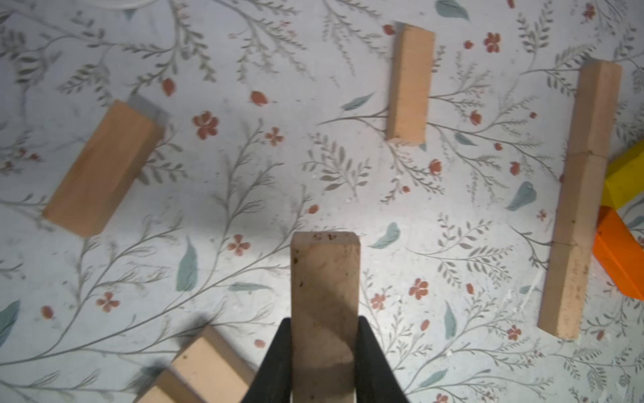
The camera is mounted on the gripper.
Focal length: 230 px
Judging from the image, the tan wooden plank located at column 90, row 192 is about 7 centimetres long.
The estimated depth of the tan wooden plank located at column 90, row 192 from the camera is 13 centimetres.
